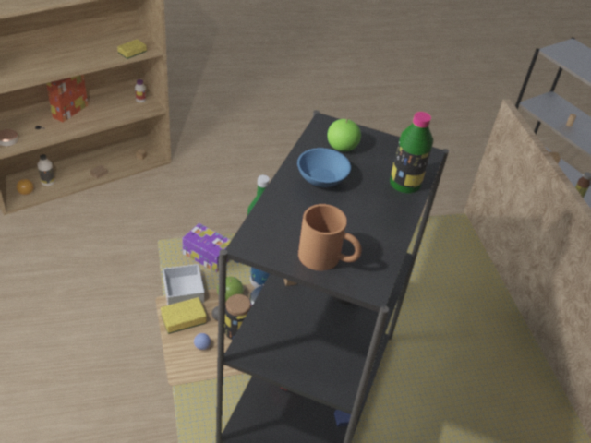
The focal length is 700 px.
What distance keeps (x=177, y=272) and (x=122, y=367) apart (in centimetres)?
86.1

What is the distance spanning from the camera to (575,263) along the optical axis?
5.627 feet

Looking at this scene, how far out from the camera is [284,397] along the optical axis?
1.708 metres

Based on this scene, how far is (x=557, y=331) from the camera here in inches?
71.60

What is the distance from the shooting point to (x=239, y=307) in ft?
5.771

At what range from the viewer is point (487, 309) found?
78.32 inches

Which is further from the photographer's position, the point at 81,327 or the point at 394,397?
the point at 81,327

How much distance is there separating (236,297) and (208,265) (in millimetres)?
249

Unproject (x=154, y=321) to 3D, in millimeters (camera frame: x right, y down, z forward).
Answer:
(-567, 403, 2805)

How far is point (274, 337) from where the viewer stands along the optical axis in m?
1.447

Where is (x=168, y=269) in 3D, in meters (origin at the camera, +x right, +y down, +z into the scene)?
(-0.352, 0.132, 1.934)

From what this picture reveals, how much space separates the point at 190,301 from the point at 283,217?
704 mm

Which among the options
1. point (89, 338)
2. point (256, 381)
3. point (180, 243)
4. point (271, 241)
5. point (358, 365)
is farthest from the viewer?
point (89, 338)

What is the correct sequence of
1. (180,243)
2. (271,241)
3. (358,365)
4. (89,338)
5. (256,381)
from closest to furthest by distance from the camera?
(271,241), (358,365), (256,381), (180,243), (89,338)

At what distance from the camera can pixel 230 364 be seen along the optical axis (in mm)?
1391

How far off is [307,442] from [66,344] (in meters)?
1.402

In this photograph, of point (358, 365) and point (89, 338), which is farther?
point (89, 338)

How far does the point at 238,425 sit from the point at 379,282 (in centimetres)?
67.2

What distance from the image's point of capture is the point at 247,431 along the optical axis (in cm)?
163.3

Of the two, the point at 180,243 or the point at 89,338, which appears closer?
the point at 180,243

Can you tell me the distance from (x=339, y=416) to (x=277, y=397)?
0.521ft

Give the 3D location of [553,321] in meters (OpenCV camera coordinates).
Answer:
(0.678, 0.263, 1.831)

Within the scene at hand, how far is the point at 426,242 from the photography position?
7.105ft
